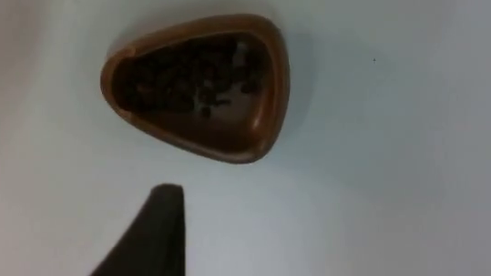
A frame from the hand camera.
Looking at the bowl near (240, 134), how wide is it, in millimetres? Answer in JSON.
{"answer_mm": 96}

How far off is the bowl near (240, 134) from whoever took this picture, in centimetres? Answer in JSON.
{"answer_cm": 28.9}

